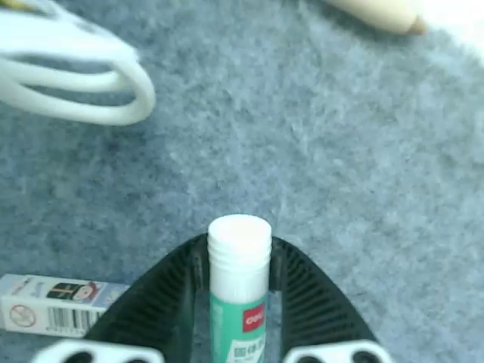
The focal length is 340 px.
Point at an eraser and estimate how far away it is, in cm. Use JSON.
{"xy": [52, 304], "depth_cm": 12.7}
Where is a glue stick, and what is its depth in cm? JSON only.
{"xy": [240, 265], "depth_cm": 11.0}
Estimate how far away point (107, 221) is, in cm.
13.6
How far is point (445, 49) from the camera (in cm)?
11.9
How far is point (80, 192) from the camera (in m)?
0.13
